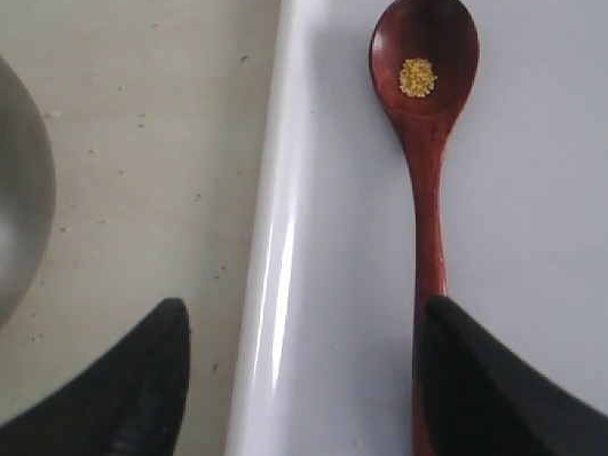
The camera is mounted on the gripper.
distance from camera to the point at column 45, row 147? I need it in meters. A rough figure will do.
~0.20 meters
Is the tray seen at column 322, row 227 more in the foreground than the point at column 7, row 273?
No
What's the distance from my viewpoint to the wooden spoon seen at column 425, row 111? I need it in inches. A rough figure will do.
~8 inches
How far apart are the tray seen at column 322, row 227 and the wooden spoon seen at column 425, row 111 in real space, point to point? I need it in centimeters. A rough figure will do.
~6 centimeters
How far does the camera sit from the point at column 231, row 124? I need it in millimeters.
~237 millimeters
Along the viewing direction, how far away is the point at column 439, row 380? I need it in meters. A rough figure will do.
~0.11 meters
